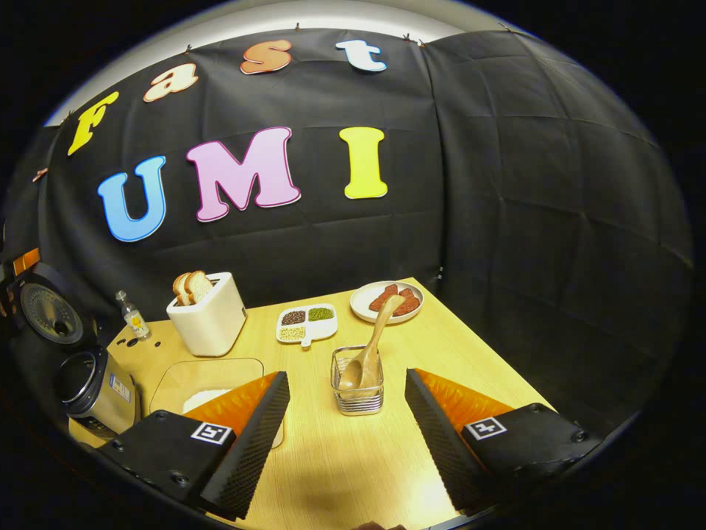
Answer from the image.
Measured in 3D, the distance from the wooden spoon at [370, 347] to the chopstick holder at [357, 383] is 7.2 cm.
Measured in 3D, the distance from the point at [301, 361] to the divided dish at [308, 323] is 13.9 cm.
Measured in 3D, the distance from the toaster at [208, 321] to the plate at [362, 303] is 40.4 cm.
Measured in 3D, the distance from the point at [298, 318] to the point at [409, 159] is 75.2 cm.
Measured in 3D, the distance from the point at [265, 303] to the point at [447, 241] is 78.5 cm.
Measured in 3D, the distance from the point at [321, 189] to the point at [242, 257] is 36.6 cm.
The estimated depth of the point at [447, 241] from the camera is 95.0 cm.
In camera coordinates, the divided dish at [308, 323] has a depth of 57.3 cm.
